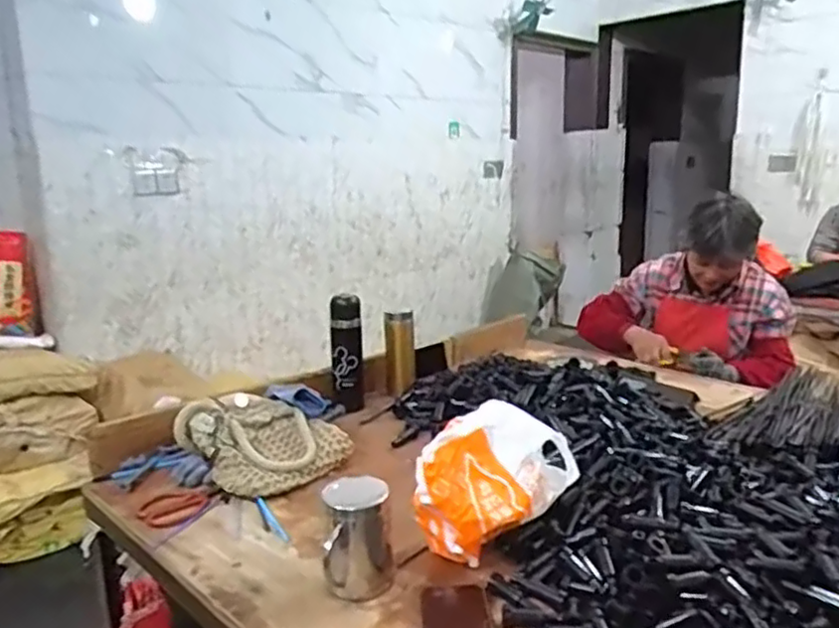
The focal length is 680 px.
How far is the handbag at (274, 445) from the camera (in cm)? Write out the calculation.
Edges: (173, 420), (340, 466)
Actual span ≈ 28.2 cm
Span in the image = sqrt((340 - 173)^2 + (466 - 420)^2) = 173 px
Distance = focal length * actual span / span in the image = 680 * 28.2 / 173 = 110.8 cm
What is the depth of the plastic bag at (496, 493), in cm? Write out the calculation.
Edges: (428, 547), (565, 437)
Actual span ≈ 22.1 cm
Span in the image = sqrt((565 - 428)^2 + (547 - 437)^2) = 176 px
Distance = focal length * actual span / span in the image = 680 * 22.1 / 176 = 85.4 cm
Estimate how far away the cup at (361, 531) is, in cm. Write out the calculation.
Edges: (352, 475), (360, 601)
Actual span ≈ 14.6 cm
Span in the image = sqrt((360 - 352)^2 + (601 - 475)^2) = 126 px
Distance = focal length * actual span / span in the image = 680 * 14.6 / 126 = 78.8 cm
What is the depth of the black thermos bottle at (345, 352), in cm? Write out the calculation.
Edges: (344, 293), (348, 412)
Actual span ≈ 23.7 cm
Span in the image = sqrt((348 - 344)^2 + (412 - 293)^2) = 119 px
Distance = focal length * actual span / span in the image = 680 * 23.7 / 119 = 135.4 cm
